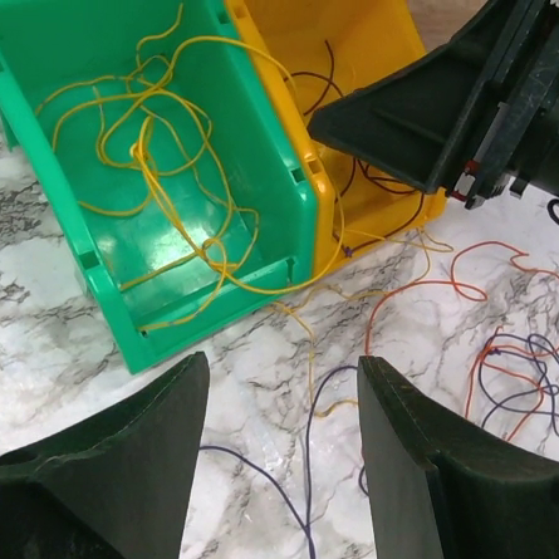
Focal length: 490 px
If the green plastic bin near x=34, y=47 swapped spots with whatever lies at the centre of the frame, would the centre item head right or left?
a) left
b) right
a

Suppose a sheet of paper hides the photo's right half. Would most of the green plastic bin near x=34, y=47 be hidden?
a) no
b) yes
a

